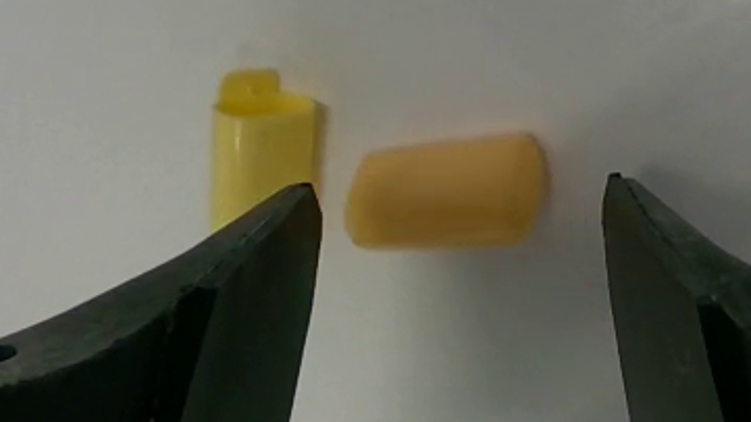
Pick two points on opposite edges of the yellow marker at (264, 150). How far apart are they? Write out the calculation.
Physical span ≈ 2.3 cm
Opposite edges: (212, 149), (312, 151)
Apparent span = √((312 - 212)² + (151 - 149)²) = 100 px
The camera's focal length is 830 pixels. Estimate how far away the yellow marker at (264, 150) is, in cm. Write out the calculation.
Distance = focal length · physical span / apparent span = 830 · 2.3 / 100 = 19.1 cm
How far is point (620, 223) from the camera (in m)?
0.131
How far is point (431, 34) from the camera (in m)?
0.182
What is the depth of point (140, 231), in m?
0.228
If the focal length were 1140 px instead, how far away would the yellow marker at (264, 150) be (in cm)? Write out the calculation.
Distance = focal length · physical span / apparent span = 1140 · 2.3 / 100 = 26.2 cm
